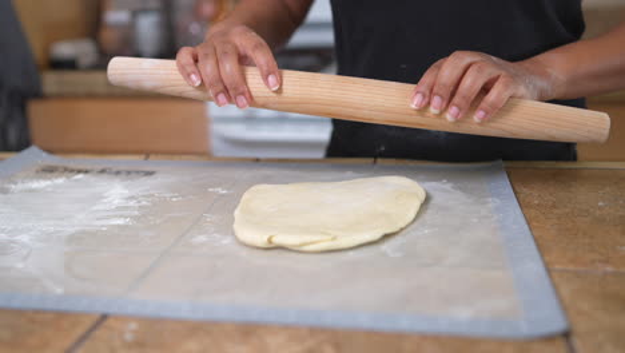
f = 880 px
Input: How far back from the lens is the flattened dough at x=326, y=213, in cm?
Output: I'd estimate 75.5cm.
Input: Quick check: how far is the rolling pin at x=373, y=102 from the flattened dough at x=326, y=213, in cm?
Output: Around 10.9cm.
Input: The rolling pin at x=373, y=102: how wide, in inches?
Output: About 1.4in.
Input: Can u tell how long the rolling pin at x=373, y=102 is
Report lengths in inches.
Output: Maybe 17.6in.
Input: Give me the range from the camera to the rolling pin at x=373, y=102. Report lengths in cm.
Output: About 77.9cm from the camera.
